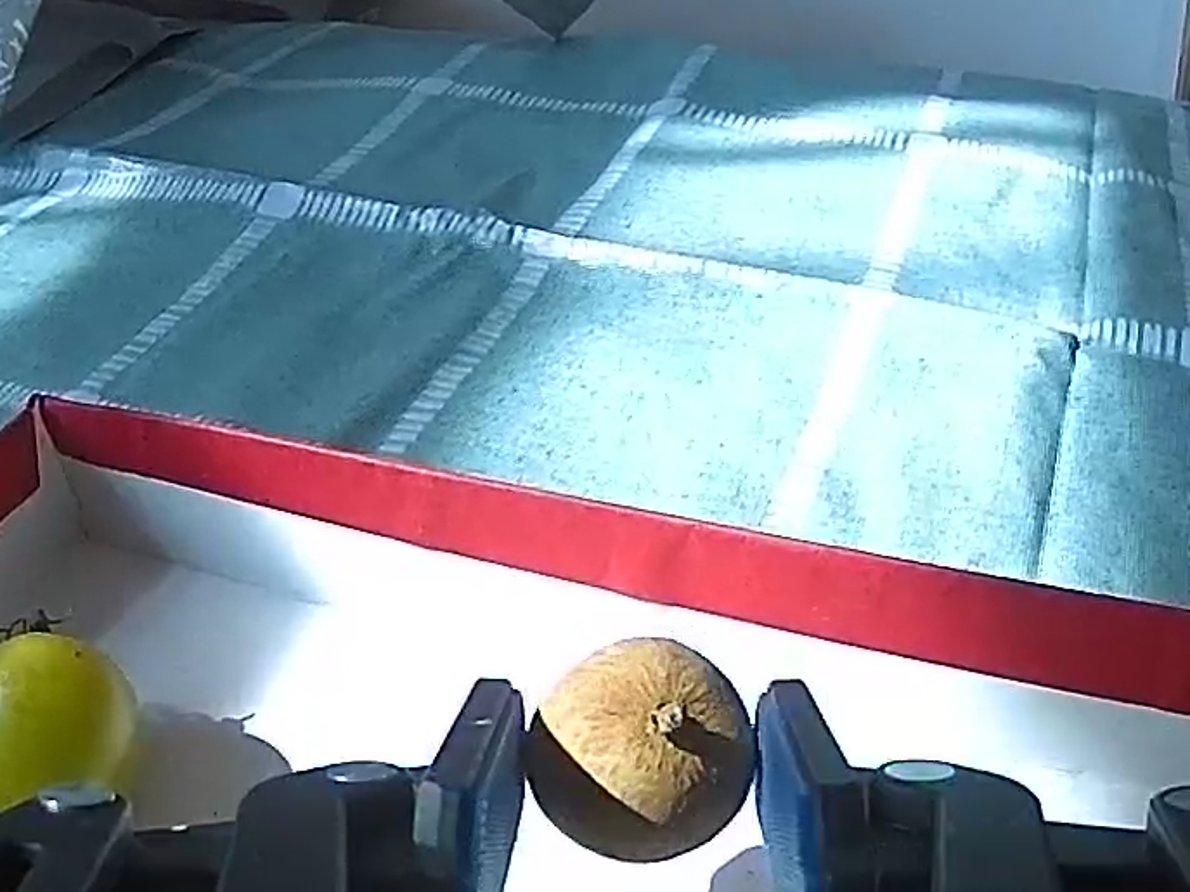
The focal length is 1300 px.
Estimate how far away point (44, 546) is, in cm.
24.3
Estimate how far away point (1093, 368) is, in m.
0.303
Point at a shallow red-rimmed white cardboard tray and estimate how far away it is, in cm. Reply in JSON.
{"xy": [300, 603], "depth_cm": 23.4}
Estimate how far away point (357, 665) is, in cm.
22.1
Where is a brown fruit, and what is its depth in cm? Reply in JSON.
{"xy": [636, 743], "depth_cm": 12.5}
